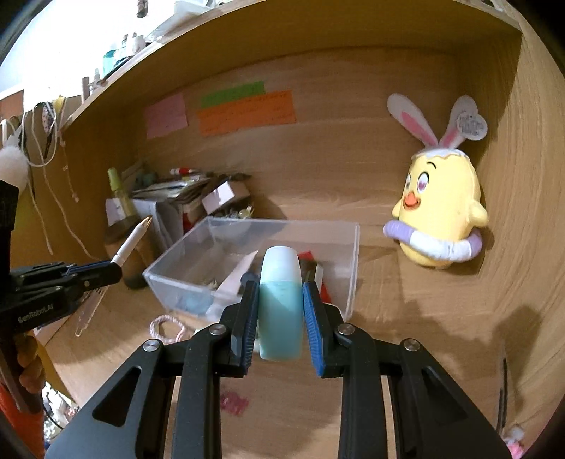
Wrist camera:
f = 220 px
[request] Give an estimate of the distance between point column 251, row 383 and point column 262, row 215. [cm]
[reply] Estimated: 35 centimeters.
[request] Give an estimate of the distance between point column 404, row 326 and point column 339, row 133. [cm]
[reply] Estimated: 32 centimeters.
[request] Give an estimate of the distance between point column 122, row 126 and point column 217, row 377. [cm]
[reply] Estimated: 67 centimeters.
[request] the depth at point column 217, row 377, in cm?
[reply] Point column 217, row 377 sits about 6 centimeters away.
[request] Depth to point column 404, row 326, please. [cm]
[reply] Maybe 21 centimeters.
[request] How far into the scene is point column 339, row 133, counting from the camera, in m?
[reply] It's 0.35 meters away.
